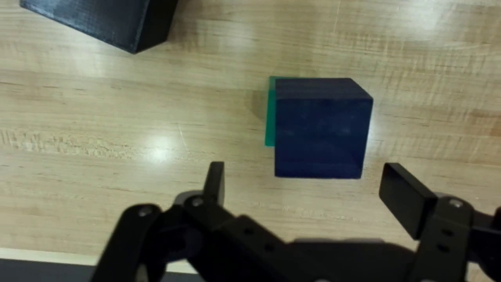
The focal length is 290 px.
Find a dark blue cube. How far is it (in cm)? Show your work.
Position in the image: (324, 105)
Opposite edges: (276, 127), (368, 128)
Span in the image = √((368 - 276)² + (128 - 127)²) = 92 px
Physical span ≈ 4.9 cm
Depth = focal length · physical span / span in the image = 290 · 4.9 / 92 = 15.4 cm
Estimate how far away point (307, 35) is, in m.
0.226
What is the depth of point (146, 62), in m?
0.238
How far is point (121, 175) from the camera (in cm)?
28.5
